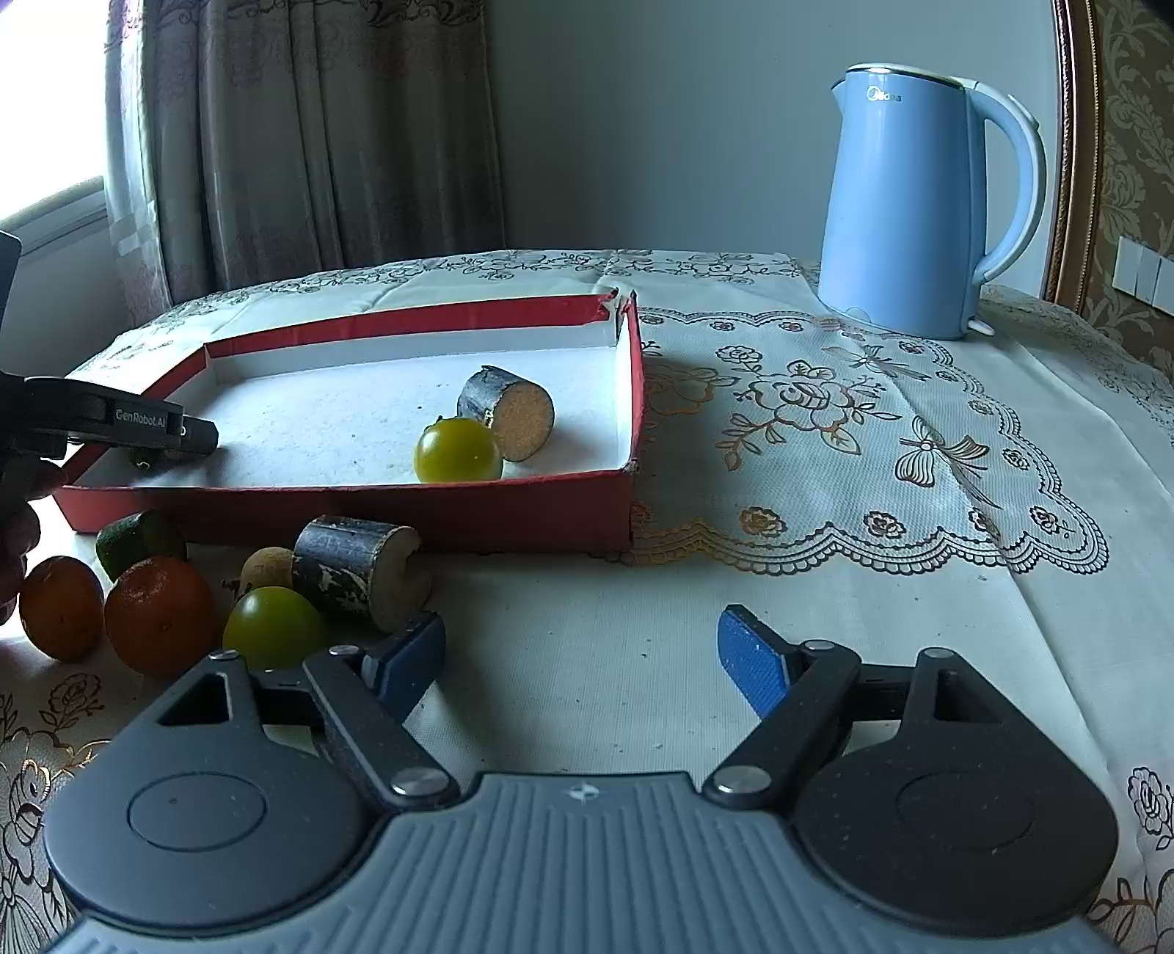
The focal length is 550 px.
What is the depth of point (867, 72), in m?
0.298
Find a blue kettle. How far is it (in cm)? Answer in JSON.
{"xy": [907, 260], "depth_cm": 35.1}
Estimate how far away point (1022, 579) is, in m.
0.164
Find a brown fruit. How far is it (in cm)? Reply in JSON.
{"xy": [161, 610], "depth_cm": 13.4}
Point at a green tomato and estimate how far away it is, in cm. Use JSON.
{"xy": [454, 448], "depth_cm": 19.8}
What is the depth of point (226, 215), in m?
0.669
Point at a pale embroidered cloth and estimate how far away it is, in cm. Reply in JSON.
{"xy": [890, 494], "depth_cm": 21.1}
